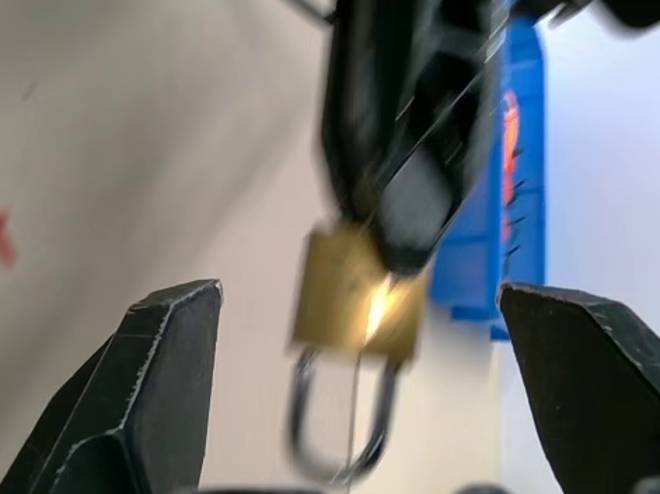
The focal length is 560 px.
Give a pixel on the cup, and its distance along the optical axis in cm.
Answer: I can't tell, because I don't see any cup.
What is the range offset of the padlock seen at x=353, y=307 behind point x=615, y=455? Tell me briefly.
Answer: The padlock seen at x=353, y=307 is 3.2 centimeters farther back.
